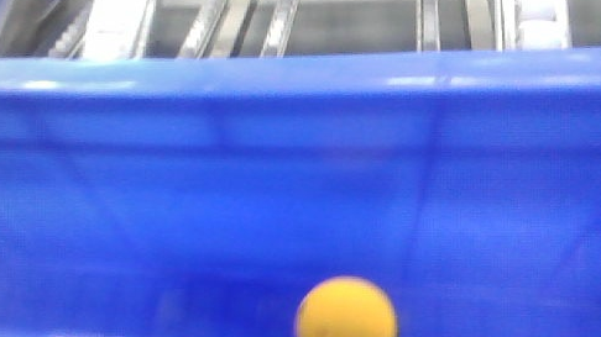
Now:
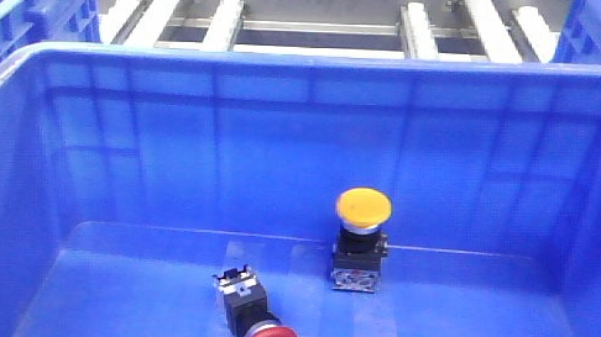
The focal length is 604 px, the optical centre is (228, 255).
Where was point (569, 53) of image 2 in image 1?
out of view
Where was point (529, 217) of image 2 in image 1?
out of view
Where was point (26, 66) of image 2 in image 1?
out of view
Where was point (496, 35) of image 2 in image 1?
out of view
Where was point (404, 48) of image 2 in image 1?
out of view
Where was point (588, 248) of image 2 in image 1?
out of view
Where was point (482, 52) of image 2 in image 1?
out of view
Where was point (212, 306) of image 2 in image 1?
out of view
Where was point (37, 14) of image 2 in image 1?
out of view
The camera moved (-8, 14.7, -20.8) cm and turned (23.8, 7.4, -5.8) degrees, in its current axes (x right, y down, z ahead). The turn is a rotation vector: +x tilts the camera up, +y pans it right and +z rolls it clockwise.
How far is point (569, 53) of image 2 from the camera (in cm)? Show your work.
In image 1: out of view, so can't triangulate
Depth by eye ≈ 59.7 cm
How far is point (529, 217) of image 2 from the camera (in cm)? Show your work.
In image 1: out of view, so can't triangulate
Depth by eye ≈ 43.7 cm
